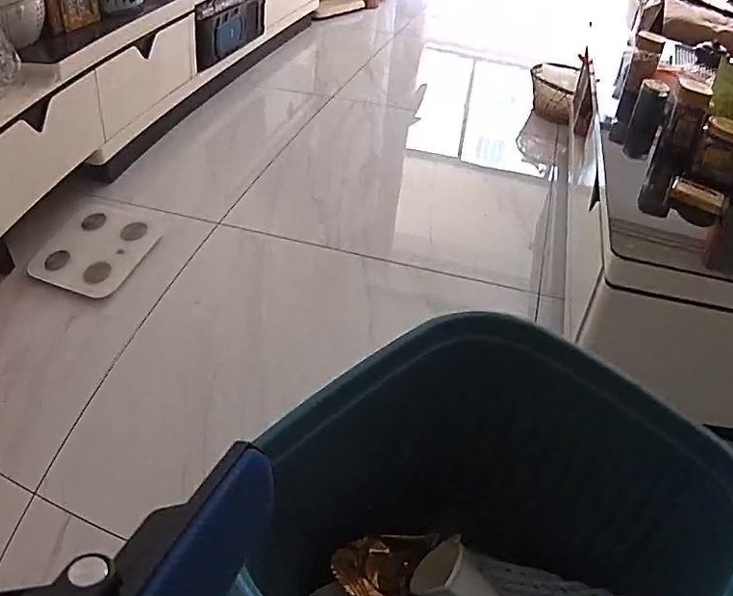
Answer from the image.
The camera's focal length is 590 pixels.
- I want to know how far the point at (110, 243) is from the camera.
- around 1.412 m
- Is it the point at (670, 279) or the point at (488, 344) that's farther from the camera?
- the point at (670, 279)
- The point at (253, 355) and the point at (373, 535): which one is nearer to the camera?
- the point at (373, 535)
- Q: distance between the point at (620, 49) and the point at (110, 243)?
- around 1.370 m
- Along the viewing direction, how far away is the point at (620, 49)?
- around 1.269 m
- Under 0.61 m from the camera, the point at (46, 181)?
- no
